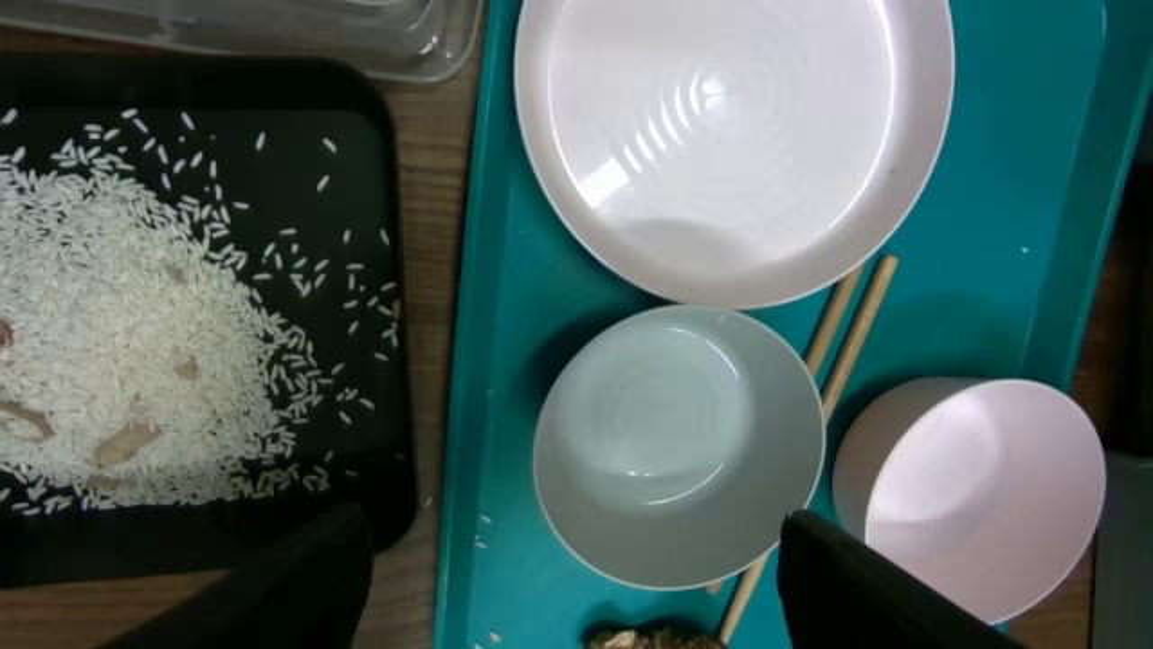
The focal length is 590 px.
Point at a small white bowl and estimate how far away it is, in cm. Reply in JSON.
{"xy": [678, 449], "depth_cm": 27.8}
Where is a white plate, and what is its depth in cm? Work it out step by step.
Position in the image: (734, 119)
Opposite edges: (528, 154), (935, 154)
Span in the image = 935 - 528 = 407 px
Actual span ≈ 17.6 cm
Depth = focal length * actual span / span in the image = 590 * 17.6 / 407 = 25.5 cm
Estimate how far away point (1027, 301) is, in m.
0.294
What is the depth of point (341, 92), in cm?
22.3
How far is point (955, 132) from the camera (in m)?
0.273
